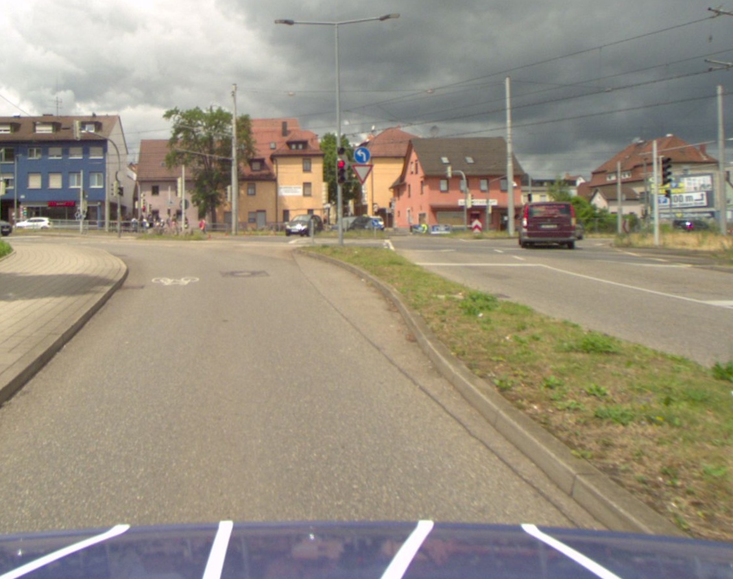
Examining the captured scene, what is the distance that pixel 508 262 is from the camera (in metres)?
18.7

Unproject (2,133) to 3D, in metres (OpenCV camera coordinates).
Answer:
(-39.26, -16.60, 55.18)

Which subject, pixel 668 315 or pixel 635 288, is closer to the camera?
pixel 668 315

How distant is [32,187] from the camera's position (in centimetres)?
5539

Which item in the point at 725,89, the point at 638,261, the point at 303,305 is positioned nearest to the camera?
the point at 303,305

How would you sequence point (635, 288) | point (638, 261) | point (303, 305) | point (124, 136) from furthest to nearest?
1. point (124, 136)
2. point (638, 261)
3. point (635, 288)
4. point (303, 305)

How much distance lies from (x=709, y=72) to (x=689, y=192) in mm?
65647

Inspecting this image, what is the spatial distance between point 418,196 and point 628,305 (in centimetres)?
5934

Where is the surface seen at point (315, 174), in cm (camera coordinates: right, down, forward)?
(-599, -1229, 6243)

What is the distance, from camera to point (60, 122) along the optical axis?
2261 inches

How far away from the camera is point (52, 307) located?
29.1 ft

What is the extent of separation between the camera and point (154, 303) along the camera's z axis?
10.4 m

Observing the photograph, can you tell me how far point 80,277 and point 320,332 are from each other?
747 centimetres

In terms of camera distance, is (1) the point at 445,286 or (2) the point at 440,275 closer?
(1) the point at 445,286

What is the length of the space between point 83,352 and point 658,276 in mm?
13281

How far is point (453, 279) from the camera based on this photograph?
1434 centimetres

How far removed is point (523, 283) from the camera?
45.8 feet

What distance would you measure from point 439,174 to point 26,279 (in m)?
57.1

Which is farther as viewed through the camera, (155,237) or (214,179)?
(214,179)

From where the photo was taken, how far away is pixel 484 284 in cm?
1343

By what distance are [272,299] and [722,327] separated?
653cm

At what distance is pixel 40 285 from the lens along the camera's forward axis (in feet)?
36.5

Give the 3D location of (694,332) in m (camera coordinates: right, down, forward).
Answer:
(4.00, 0.48, 8.96)
